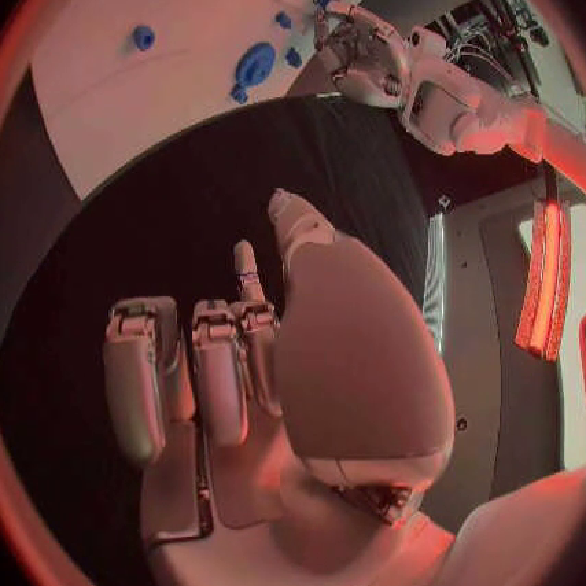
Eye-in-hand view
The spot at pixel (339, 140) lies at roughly 0.98 m from the camera.
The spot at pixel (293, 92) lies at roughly 0.31 m from the camera.
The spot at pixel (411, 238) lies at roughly 1.54 m from the camera.
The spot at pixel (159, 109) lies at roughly 0.13 m from the camera.
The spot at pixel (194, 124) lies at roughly 0.20 m from the camera.
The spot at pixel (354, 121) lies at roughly 1.19 m from the camera.
